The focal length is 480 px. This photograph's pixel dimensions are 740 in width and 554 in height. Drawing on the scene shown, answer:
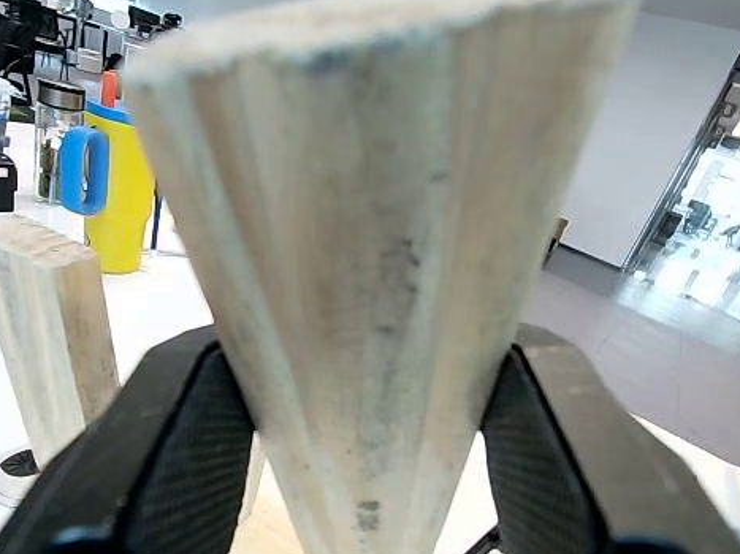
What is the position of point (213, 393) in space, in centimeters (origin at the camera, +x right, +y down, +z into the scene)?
(-2.4, 1.8, 7.1)

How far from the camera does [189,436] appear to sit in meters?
0.063

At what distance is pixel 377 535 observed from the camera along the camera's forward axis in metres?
0.100

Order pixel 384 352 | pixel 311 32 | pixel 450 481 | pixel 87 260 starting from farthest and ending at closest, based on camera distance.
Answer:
pixel 87 260, pixel 450 481, pixel 384 352, pixel 311 32

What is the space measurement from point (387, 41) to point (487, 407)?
62 millimetres

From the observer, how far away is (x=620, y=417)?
0.061 m

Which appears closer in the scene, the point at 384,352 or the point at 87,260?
the point at 384,352

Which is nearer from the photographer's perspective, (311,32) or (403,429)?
(311,32)

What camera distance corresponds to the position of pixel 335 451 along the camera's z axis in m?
0.082

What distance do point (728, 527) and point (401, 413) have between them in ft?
0.136

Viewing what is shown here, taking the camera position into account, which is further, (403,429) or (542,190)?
(403,429)

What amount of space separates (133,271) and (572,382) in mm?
689

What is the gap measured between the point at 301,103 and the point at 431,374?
4.3 centimetres

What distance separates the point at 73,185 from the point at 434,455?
586 millimetres

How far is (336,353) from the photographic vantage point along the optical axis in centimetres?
6.7

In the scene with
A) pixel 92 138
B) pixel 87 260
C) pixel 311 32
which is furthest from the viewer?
pixel 92 138

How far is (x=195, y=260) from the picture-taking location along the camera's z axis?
62 millimetres

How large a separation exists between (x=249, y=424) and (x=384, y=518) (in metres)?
0.035

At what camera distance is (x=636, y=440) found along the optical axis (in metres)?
0.058

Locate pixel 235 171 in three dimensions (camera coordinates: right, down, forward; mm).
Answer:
(-14, -11, 51)

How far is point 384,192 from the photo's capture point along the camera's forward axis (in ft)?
0.170

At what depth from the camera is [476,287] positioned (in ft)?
0.205

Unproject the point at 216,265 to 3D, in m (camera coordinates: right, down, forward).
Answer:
(-0.020, -0.001, 0.061)
